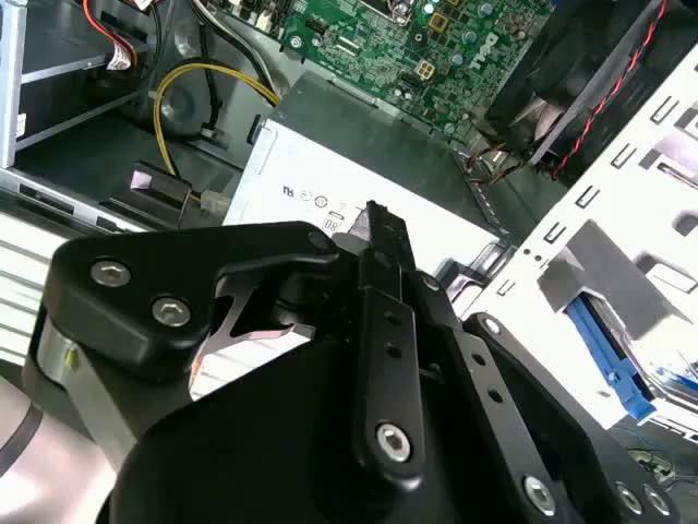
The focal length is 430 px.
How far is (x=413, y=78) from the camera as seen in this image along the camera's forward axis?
31.5cm

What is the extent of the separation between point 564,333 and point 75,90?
0.47 meters

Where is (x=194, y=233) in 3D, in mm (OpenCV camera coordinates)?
(-34, -6, 96)

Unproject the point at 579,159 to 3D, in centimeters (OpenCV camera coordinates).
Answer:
(10.6, -4.5, 19.6)

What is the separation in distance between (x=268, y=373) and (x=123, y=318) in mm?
25

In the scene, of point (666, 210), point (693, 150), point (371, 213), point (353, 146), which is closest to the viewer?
point (371, 213)

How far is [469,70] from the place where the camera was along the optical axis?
12.28 inches

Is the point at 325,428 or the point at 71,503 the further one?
the point at 71,503

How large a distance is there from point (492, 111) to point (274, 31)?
0.525 ft

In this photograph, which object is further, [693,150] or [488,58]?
[693,150]

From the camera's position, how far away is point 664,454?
1783 mm

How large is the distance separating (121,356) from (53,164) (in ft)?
0.81

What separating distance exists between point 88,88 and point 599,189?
11.36 inches

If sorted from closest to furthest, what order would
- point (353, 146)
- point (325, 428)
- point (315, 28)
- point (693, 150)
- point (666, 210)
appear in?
point (325, 428)
point (353, 146)
point (315, 28)
point (693, 150)
point (666, 210)

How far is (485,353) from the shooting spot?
0.10 meters

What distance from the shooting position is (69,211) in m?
0.22

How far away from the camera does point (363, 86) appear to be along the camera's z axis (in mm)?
324

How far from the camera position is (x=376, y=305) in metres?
0.10

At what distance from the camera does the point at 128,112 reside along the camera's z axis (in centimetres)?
33.5

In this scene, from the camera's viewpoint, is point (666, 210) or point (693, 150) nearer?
point (693, 150)

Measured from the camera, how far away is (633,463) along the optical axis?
0.09 metres

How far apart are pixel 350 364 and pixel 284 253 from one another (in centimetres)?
3.3

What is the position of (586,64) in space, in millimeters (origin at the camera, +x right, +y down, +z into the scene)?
(114, -93, 204)
